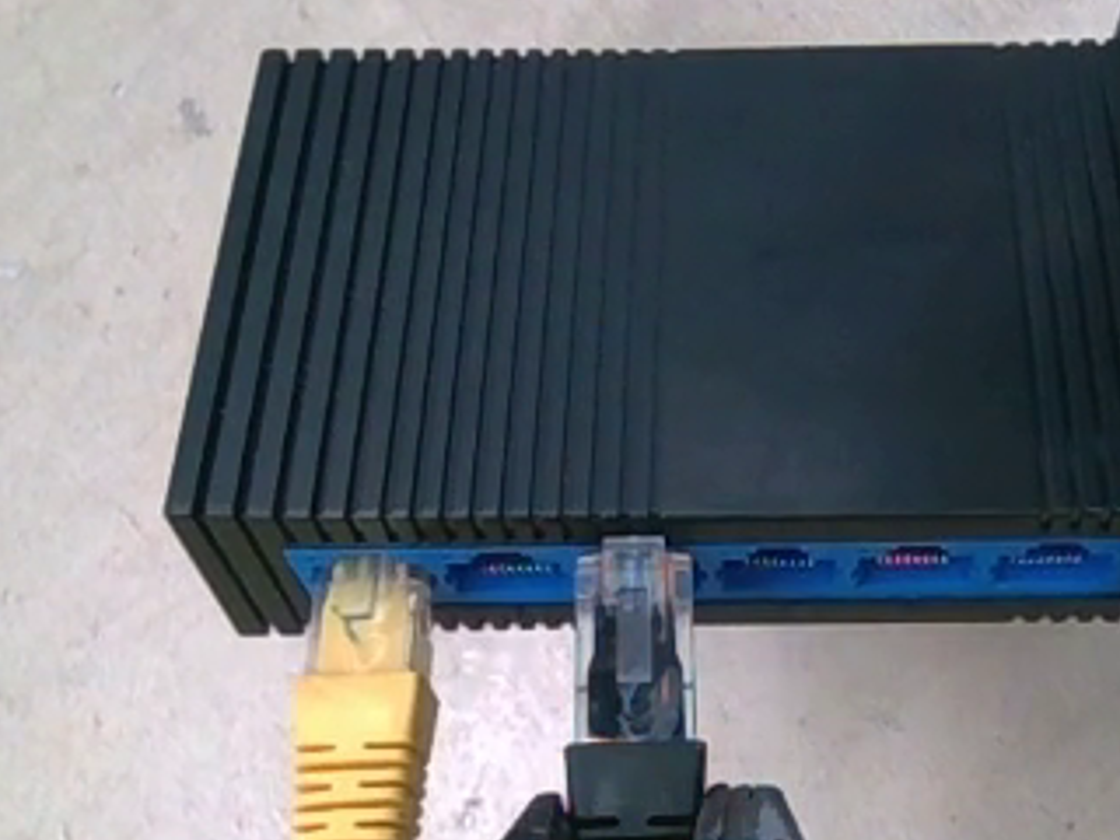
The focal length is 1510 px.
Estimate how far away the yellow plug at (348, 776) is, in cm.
15.2
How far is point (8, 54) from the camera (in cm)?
33.3
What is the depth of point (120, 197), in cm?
31.7
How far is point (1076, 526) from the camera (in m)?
0.152
